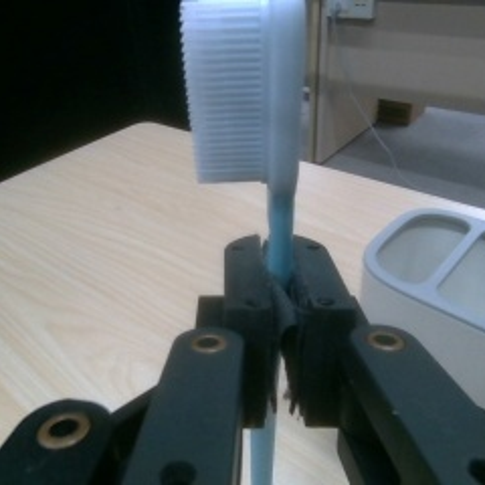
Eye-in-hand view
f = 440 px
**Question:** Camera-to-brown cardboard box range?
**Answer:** 218.3 centimetres

